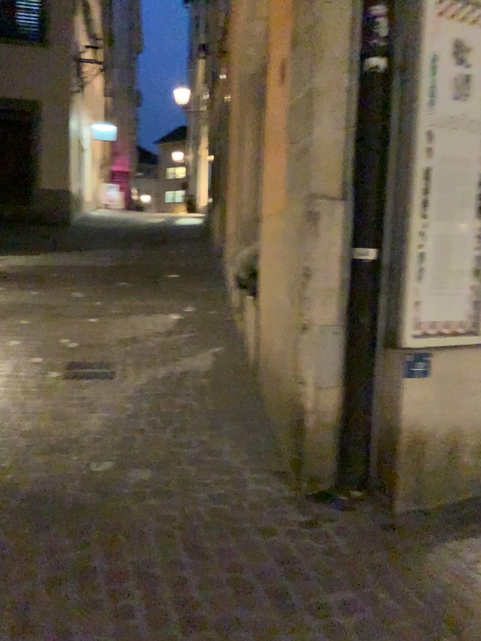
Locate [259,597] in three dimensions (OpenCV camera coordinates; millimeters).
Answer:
(63, 944, 1928)

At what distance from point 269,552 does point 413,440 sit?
912 millimetres

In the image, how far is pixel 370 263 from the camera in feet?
8.68

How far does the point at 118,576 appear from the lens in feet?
6.62

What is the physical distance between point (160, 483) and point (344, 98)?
6.61ft

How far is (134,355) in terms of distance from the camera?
4.69 m

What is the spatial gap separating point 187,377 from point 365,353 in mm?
1855

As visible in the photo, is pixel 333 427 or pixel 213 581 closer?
pixel 213 581

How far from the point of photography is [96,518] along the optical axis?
7.84 feet

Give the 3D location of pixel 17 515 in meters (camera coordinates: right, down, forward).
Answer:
(-0.94, 0.83, 2.39)

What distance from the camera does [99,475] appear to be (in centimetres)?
276

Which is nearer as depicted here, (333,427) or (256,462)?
(333,427)

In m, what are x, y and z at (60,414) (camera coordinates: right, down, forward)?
(-1.11, 0.58, 3.47)

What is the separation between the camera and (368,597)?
196 centimetres

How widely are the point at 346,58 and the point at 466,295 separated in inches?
49.5

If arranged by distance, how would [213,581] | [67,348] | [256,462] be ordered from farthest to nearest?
[67,348]
[256,462]
[213,581]

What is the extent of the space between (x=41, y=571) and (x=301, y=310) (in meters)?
1.52

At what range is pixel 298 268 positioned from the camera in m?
2.65

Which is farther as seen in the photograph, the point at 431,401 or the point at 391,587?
the point at 431,401

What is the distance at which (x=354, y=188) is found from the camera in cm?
265

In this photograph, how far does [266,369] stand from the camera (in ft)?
11.3

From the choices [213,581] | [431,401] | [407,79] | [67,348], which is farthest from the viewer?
[67,348]

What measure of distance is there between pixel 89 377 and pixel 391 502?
2414 mm
